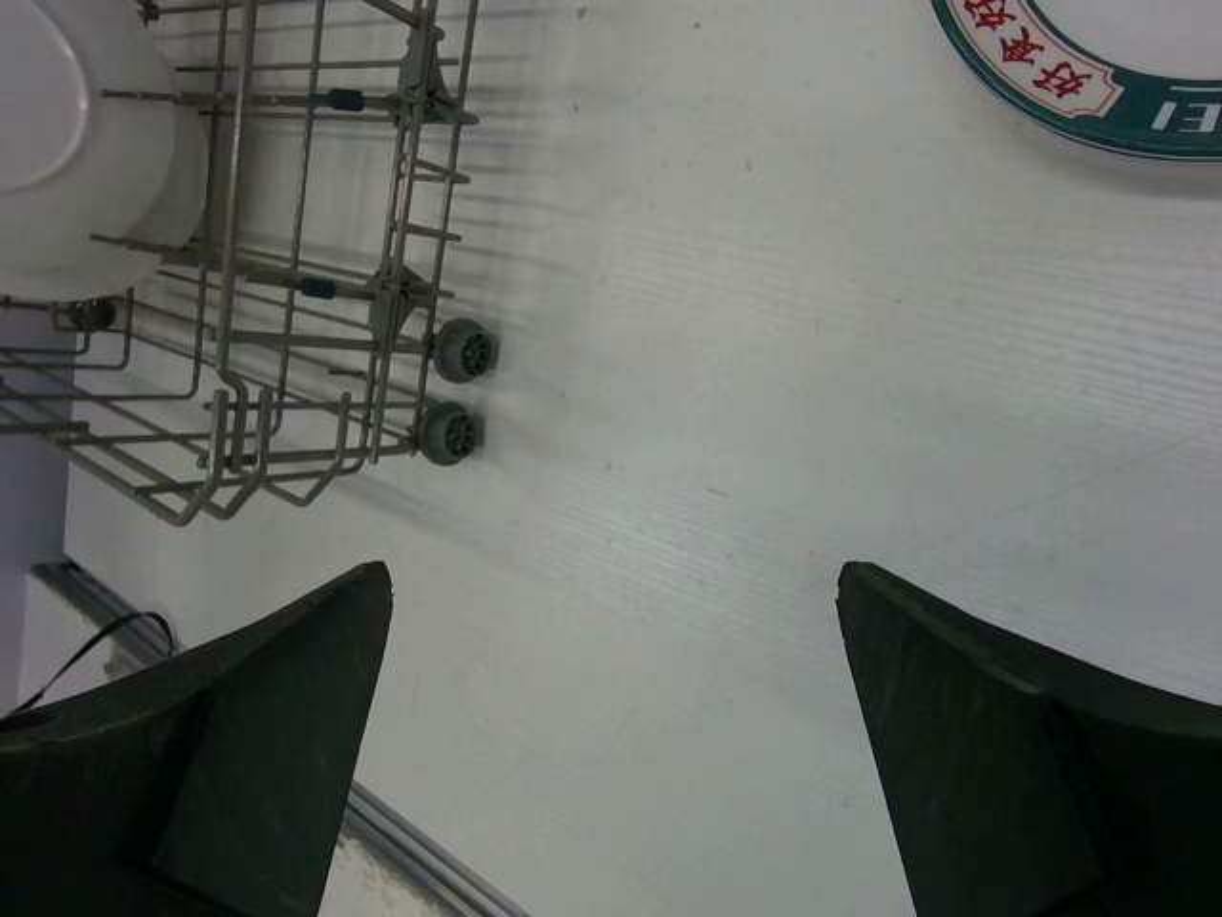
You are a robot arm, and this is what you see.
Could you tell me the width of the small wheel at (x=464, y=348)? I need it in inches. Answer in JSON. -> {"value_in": 1.4}
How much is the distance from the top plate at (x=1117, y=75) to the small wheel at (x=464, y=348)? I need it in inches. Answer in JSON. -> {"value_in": 11.8}
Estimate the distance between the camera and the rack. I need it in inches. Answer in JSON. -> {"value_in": 21.3}
